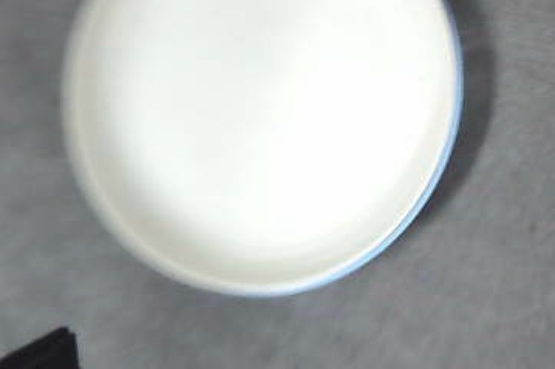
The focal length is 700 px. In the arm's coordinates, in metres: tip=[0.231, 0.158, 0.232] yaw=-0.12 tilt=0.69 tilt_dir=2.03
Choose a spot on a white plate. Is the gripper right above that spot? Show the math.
White plate: at (263, 79)
Going straight down, the gripper lands at: (525, 331)
Gap right in the image ≈ -0.126 m
Gap up in the image ≈ 0.127 m
Image right, in the arm's axes = (cos(yaw), sin(yaw)) = (cos(-0.12), sin(-0.12)) = (0.993, -0.120)
Image up, in the arm's axes = (-sin(yaw), cos(yaw)) = (0.120, 0.993)
Move = gap right · image right + gap up · image up = -0.126 · (0.993, -0.120) + 0.127 · (0.120, 0.993) = (-0.110, 0.141) m
Target = tip + move = (0.231, 0.158) + (-0.110, 0.141) = (0.121, 0.299) m
Distance to move = √((-0.110)² + 0.141²) = 0.179 m
Lined up (within 0.02 m)? 0.179 ≥ 0.02, so no
